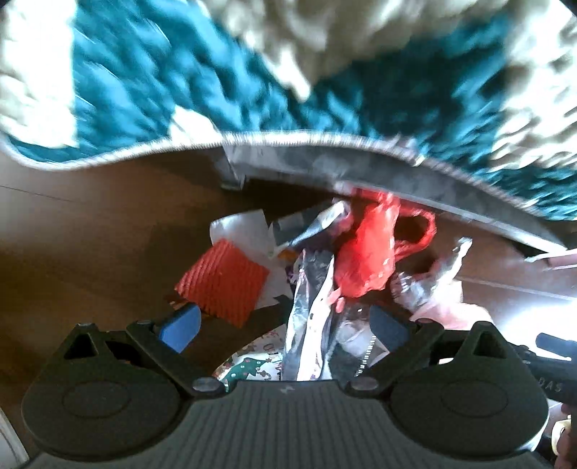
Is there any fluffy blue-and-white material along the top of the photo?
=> Yes, there is.
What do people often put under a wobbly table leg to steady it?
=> A folded piece of paper or card
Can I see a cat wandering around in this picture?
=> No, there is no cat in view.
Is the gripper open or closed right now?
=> The gripper is open, with a gap between its two jaws.
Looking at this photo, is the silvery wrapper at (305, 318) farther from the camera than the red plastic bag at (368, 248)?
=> Nope.
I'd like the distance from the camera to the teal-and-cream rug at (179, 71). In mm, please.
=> 104
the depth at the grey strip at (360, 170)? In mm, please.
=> 256
